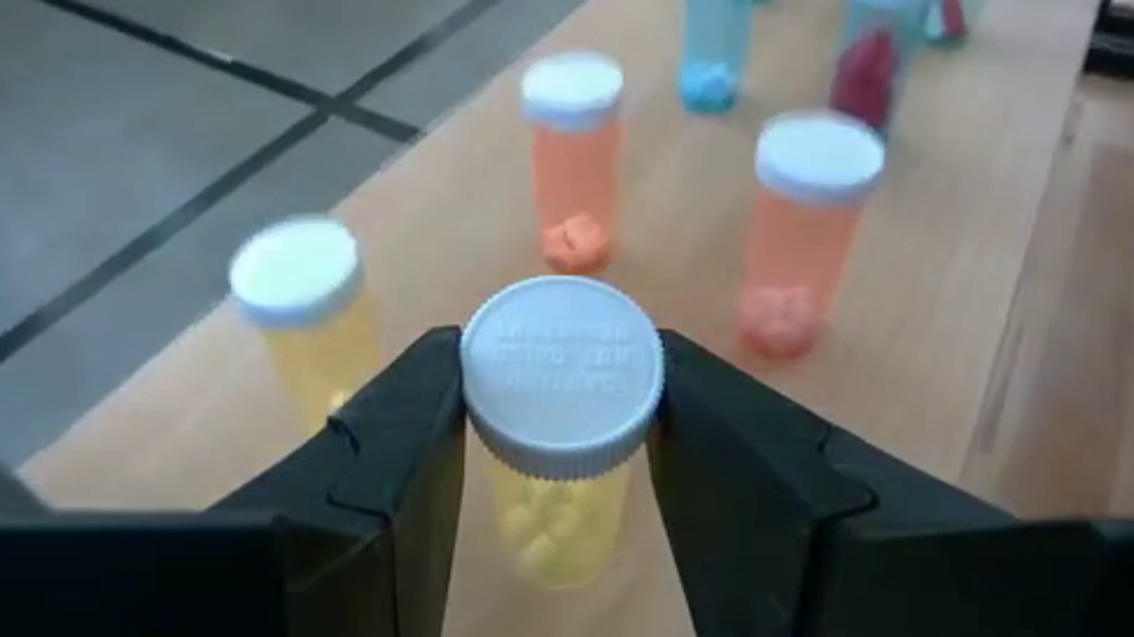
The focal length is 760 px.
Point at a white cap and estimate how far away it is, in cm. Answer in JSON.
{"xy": [563, 348], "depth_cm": 9.3}
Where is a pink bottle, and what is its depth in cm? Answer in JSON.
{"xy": [822, 155], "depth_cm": 16.2}
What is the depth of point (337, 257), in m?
0.153
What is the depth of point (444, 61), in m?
2.255
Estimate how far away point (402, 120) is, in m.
2.055
